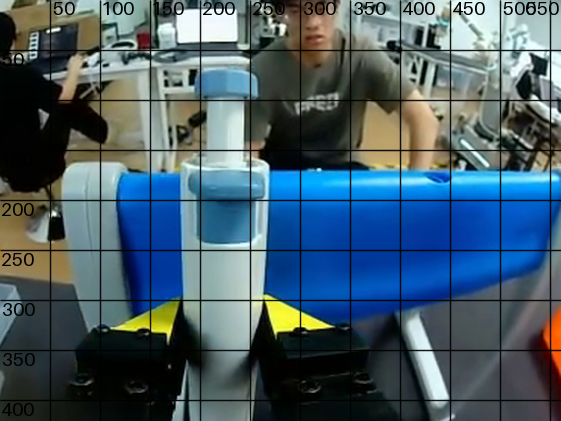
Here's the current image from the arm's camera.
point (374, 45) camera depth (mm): 857
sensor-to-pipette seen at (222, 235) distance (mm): 81
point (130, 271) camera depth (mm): 108
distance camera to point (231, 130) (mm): 86
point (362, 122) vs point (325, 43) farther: point (362, 122)
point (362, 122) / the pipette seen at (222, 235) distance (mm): 1077
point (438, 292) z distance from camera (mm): 147
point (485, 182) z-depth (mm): 132
